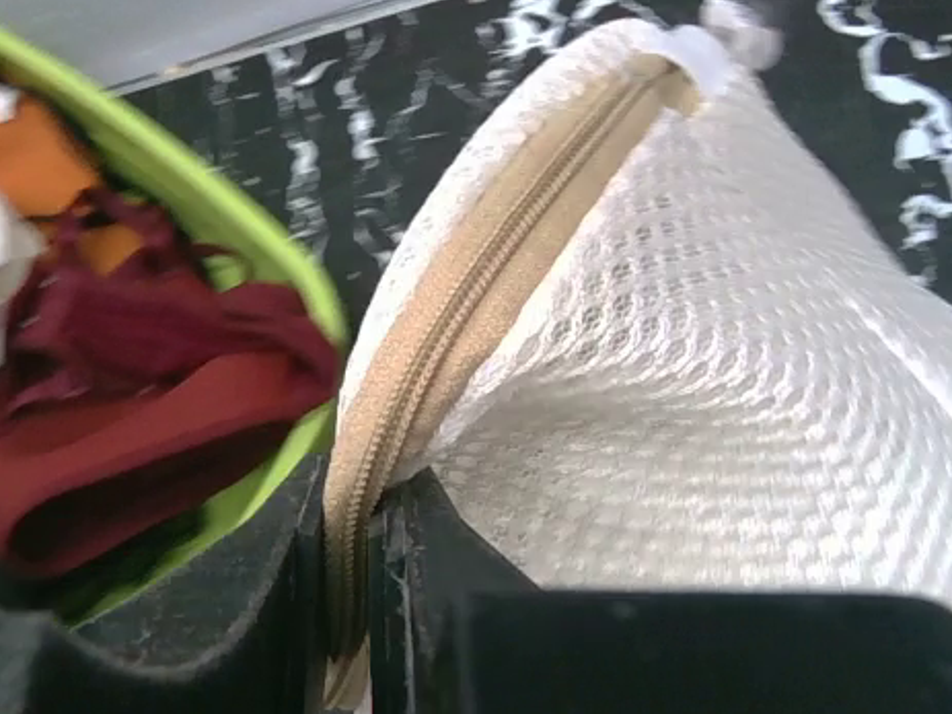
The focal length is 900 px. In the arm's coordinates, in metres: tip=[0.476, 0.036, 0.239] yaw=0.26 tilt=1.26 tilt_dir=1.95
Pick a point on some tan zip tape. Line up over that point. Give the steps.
Tan zip tape: at (443, 338)
Going straight down, the gripper lands at: (566, 596)
Error right in the picture ≈ 0.024 m (measured in the arm's xy plane; from this camera angle, the point appears left of the landing spot)
Error up in the picture ≈ 0.007 m
Picture right, in the arm's axes = (cos(yaw), sin(yaw)) = (cos(0.26), sin(0.26)) = (0.966, 0.257)
Picture up, in the arm's axes = (-sin(yaw), cos(yaw)) = (-0.257, 0.966)
Move = error right · picture right + error up · picture up = 0.024 · (0.966, 0.257) + 0.007 · (-0.257, 0.966) = (0.021, 0.013) m
Goal = tip + move = (0.476, 0.036) + (0.021, 0.013) = (0.497, 0.049) m
Distance to move = √(0.021² + 0.013²) = 0.025 m
Lined up already (within 0.02 m)? 0.025 ≥ 0.02, so no
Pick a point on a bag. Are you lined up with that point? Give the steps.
Bag: at (702, 414)
Going straight down, the gripper lands at: (566, 596)
Error right in the picture ≈ 0.056 m
Error up in the picture ≈ 0.008 m
Picture right, in the arm's axes = (cos(yaw), sin(yaw)) = (cos(0.26), sin(0.26)) = (0.966, 0.257)
Picture up, in the arm's axes = (-sin(yaw), cos(yaw)) = (-0.257, 0.966)
Move = error right · picture right + error up · picture up = 0.056 · (0.966, 0.257) + 0.008 · (-0.257, 0.966) = (0.052, 0.022) m
Goal = tip + move = (0.476, 0.036) + (0.052, 0.022) = (0.528, 0.058) m
Distance to move = √(0.052² + 0.022²) = 0.056 m
Lined up (within 0.02 m)? 0.056 ≥ 0.02, so no
